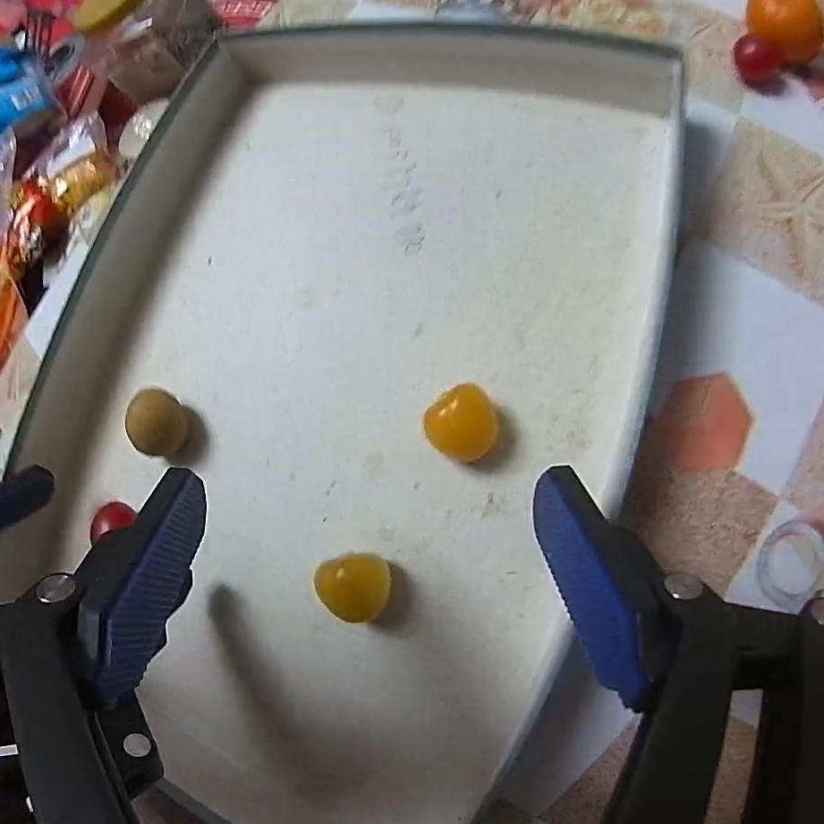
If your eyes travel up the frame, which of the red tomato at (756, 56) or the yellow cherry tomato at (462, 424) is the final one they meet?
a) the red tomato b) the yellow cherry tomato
a

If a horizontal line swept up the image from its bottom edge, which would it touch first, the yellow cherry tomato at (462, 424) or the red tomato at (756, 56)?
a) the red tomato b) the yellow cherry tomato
b

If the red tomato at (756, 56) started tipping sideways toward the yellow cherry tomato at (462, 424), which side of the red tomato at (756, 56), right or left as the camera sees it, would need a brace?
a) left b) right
a

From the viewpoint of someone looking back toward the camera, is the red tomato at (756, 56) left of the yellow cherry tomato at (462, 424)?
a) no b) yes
b

